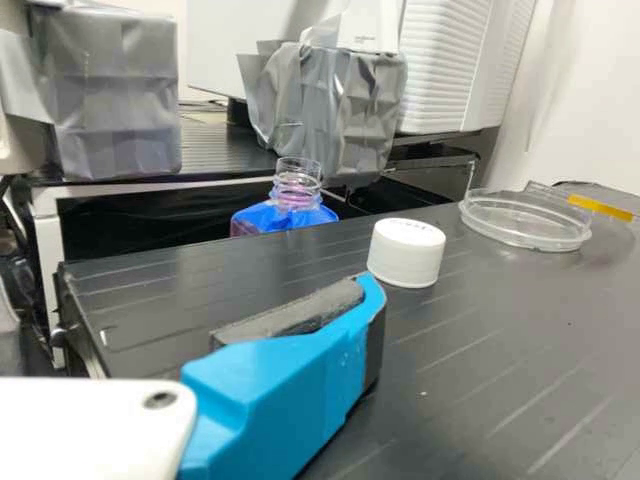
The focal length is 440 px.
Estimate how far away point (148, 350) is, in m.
0.16
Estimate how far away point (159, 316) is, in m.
0.18
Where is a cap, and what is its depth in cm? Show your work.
Location: (406, 252)
Endpoints: (369, 245), (441, 260)
Span in pixels = sqrt((441 - 369)^2 + (260 - 245)^2) = 74 px
Physical span ≈ 3.9 cm
Depth = focal length * physical span / span in pixels = 440 * 3.9 / 74 = 23.2 cm
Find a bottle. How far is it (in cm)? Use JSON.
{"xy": [289, 205], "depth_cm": 30.9}
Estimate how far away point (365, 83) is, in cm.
40.2
